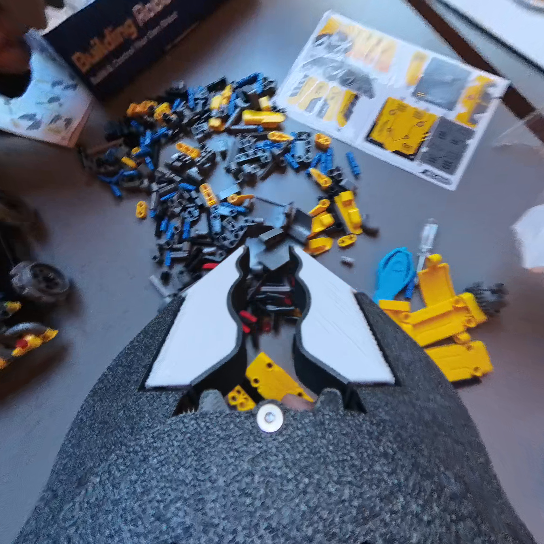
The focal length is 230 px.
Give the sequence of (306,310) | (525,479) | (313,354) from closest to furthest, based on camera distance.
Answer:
1. (313,354)
2. (306,310)
3. (525,479)

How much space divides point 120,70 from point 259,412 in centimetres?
31.8

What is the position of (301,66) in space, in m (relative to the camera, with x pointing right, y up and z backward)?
(0.030, 0.210, -0.233)

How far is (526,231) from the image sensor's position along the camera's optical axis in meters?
0.141

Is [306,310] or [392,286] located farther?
[392,286]

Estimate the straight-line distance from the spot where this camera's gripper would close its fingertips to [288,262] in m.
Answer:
0.046

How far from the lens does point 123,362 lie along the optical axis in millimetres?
68

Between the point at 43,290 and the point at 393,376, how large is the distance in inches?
9.54

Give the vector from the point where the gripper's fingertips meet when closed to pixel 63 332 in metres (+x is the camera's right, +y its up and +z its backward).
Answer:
(-0.185, -0.068, -0.050)

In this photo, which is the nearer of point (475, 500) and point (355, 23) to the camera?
point (475, 500)

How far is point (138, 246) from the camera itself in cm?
21.2

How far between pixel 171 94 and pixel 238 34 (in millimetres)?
100

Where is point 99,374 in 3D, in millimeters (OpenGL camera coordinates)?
(-148, -88, -195)

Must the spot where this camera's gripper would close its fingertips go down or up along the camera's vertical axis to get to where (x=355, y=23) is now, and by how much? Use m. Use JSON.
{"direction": "up", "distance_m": 0.245}

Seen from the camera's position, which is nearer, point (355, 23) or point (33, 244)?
point (33, 244)

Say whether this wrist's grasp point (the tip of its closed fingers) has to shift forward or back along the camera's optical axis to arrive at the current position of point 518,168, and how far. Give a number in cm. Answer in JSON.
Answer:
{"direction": "forward", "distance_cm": 5.2}

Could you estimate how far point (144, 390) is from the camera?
61mm

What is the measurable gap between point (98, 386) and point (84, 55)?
0.278m

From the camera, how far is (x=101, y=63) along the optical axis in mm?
207

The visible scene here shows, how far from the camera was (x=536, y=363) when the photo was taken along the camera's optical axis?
0.179 metres

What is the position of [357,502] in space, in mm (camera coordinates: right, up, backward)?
(15, -41, -40)

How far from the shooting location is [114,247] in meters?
0.213

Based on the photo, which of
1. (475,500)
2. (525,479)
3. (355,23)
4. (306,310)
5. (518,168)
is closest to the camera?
(475,500)

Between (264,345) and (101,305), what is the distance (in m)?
0.151

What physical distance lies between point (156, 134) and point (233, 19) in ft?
0.519

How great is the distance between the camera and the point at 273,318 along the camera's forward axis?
7.56 inches

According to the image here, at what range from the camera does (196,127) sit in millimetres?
220
